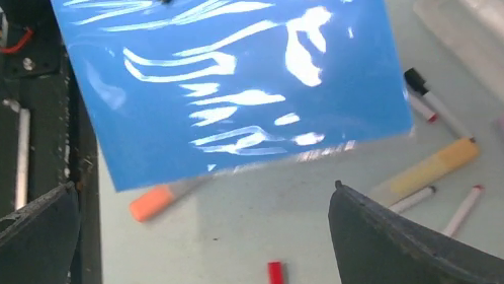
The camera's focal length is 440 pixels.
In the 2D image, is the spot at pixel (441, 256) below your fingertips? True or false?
True.
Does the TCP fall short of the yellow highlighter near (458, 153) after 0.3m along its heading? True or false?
False.
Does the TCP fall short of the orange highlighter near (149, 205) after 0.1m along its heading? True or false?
True.
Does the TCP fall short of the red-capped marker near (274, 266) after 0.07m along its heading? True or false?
True.
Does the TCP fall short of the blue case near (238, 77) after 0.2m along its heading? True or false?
False.
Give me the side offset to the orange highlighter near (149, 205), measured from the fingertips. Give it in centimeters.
Left: 5.8cm.
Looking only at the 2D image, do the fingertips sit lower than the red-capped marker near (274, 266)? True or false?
False.
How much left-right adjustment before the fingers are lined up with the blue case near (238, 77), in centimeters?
Right: 2.1cm.
